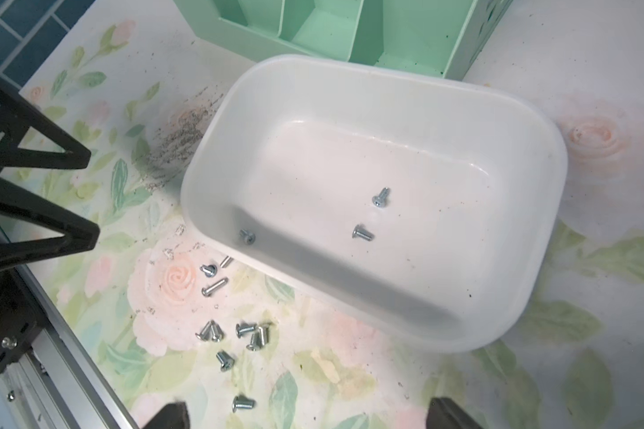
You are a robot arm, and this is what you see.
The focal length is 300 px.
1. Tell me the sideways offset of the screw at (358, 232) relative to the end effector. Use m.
0.051 meters to the right
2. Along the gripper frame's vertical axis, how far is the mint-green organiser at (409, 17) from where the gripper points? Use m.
0.132 meters up
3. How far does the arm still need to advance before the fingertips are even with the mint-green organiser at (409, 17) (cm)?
approximately 24.6 centimeters
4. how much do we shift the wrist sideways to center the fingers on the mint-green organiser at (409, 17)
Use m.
0.092 meters to the right
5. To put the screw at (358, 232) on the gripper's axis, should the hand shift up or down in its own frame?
down
